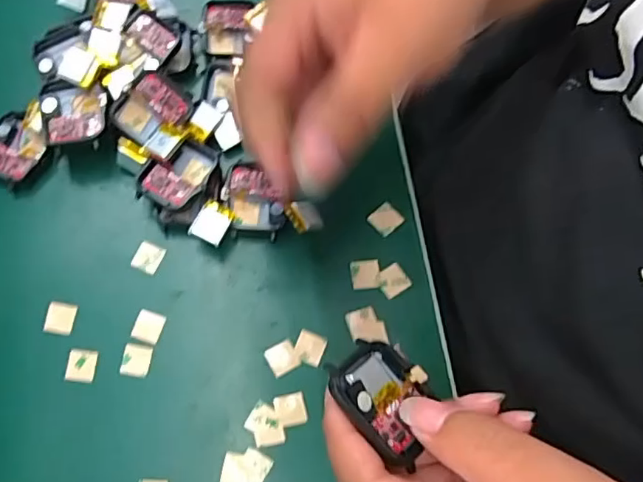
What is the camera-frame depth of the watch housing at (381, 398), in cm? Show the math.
Edges: (333, 369), (415, 468)
True size across the line of sight ≈ 5.0 cm
Size in pixels = √((415 - 333)² + (468 - 369)²) = 129 px
Focal length ≈ 550 px
Distance = focal length × true size / size in pixels = 550 × 5.0 / 129 = 21.3 cm
